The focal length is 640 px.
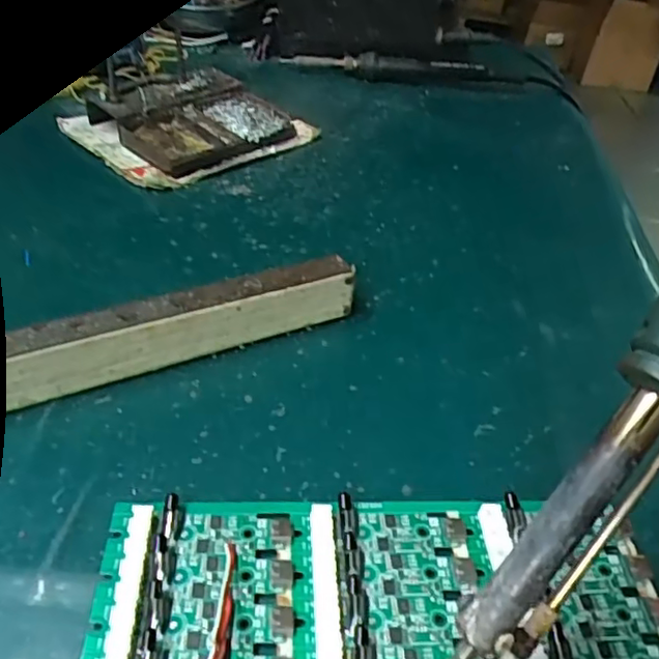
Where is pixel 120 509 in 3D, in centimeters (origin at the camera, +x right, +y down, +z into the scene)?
(-7.5, 6.5, 23.1)

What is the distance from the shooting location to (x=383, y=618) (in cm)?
20.9

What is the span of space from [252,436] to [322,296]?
0.081 metres

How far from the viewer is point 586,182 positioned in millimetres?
470

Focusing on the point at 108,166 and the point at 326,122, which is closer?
the point at 108,166

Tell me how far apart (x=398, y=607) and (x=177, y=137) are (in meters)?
0.351

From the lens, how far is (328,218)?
1.311ft

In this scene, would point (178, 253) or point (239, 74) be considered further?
point (239, 74)

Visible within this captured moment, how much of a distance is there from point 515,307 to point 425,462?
0.119 meters

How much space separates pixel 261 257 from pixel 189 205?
6.8 cm

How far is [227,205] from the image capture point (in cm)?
40.2

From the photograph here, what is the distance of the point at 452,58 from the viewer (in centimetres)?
57.1

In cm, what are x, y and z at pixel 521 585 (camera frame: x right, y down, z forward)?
(5.2, 6.9, 17.2)

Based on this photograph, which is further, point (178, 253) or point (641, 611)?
point (178, 253)

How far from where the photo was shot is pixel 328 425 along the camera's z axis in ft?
0.902

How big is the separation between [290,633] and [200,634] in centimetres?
2.8

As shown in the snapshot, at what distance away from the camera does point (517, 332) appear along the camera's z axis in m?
0.329

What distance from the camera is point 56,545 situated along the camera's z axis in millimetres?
222

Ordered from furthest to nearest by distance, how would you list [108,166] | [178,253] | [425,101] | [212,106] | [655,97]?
[655,97] > [425,101] > [212,106] > [108,166] > [178,253]

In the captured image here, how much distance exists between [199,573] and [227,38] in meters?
0.539

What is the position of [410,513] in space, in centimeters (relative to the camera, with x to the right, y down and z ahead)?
(3.1, 6.9, 24.0)

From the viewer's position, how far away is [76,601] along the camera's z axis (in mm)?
207

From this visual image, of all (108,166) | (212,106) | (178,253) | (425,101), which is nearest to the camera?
(178,253)
